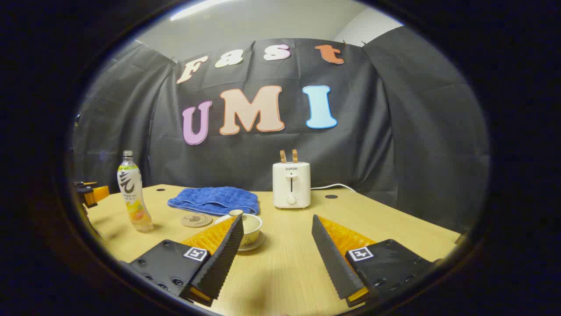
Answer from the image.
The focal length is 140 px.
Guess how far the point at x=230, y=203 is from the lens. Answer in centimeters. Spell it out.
forty-three centimetres

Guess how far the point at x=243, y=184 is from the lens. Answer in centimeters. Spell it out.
eighty-three centimetres

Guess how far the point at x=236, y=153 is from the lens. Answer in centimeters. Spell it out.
eighty-one centimetres

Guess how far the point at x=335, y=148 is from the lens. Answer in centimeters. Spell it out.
seventy-six centimetres

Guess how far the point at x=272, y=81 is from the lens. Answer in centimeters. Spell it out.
seventy-eight centimetres

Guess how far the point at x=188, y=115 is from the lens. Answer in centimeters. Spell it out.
eighty-two centimetres

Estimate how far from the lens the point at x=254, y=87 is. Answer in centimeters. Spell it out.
seventy-eight centimetres

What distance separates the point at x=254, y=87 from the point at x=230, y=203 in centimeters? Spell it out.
seventy-seven centimetres

